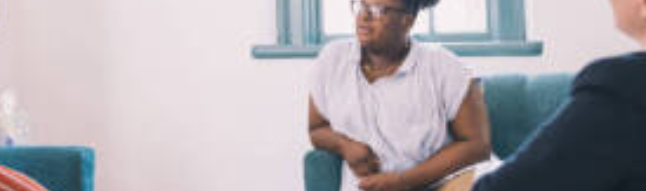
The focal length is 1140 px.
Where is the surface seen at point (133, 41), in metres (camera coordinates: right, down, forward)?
(-0.83, -0.24, 4.95)

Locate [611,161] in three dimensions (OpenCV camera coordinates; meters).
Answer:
(0.43, 0.10, 1.75)

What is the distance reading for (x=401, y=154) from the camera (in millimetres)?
3370

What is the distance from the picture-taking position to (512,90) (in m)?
3.73

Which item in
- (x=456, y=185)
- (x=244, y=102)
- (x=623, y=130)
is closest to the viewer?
(x=623, y=130)

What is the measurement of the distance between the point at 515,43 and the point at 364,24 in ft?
3.85

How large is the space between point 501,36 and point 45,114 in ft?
6.65

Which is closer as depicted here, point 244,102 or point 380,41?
point 380,41

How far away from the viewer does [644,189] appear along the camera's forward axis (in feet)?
5.83

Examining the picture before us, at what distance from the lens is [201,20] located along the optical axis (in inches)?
190

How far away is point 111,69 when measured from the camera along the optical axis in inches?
196

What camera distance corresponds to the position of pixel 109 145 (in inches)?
197

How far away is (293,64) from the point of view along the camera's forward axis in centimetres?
471

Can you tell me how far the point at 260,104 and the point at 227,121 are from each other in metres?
0.17

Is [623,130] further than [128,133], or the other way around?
[128,133]

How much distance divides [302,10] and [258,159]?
651 millimetres

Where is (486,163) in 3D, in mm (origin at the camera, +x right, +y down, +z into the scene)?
(480, 203, 3443)

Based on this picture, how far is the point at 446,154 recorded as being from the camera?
10.9 feet

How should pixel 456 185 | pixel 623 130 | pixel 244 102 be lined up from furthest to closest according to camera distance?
pixel 244 102
pixel 456 185
pixel 623 130

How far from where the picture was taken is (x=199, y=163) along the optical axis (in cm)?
488

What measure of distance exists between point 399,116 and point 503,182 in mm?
1564

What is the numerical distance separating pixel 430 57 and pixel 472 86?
149mm
